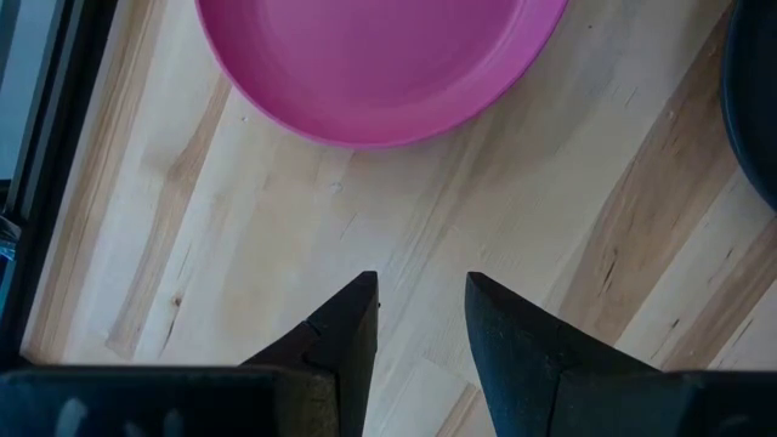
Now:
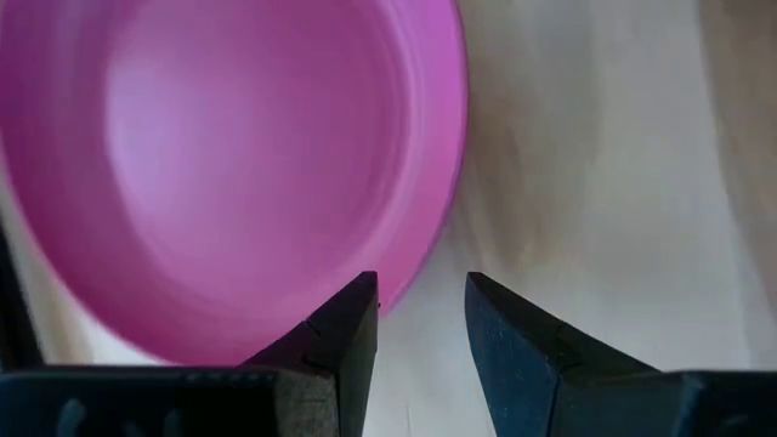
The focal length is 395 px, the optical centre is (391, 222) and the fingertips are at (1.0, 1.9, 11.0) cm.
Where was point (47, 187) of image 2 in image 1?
out of view
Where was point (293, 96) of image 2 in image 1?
out of view
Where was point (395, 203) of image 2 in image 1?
[445, 96]
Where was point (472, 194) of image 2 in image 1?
[485, 125]
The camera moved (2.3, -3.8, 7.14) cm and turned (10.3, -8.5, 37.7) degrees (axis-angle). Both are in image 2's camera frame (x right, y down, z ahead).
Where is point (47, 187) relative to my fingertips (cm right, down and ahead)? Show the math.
Same point in image 1: out of view, so can't triangulate
Estimated depth ≈ 17.0 cm
Right of the camera ≈ -15.0 cm
Down from the camera ≈ -1.5 cm
Offset = (right, down, depth) - fingertips = (-15.0, -1.5, 17.0) - (1.0, 1.9, 11.0) = (-16.0, -3.4, 6.0) cm
Would the fingertips close on that exact spot? no
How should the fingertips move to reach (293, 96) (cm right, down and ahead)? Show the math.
Same point in image 1: out of view, so can't triangulate
Estimated depth ≈ 15.0 cm
Right of the camera = (x - centre x) × depth / focal length = (293 - 391) × 15.0 / 395 = -3.7 cm
Down from the camera = (y - centre y) × depth / focal length = (96 - 222) × 15.0 / 395 = -4.8 cm
Offset = (right, down, depth) - fingertips = (-3.7, -4.8, 15.0) - (1.0, 1.9, 11.0) = (-4.7, -6.7, 4.0) cm
Would the fingertips close on that exact spot? no
